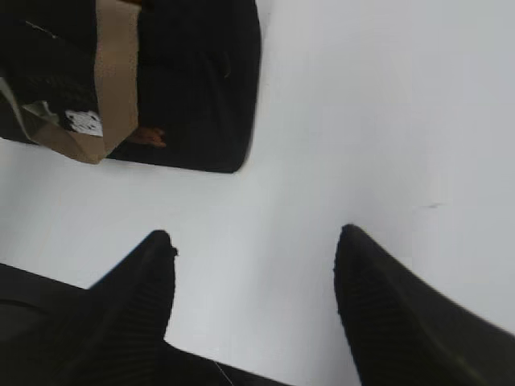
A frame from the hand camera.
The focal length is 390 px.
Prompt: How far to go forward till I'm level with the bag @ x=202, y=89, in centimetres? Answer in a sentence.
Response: Only counting the approach direction, the bag @ x=202, y=89 is forward of the fingertip plane by 18.0 cm.

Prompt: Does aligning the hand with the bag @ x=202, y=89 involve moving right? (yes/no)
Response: no

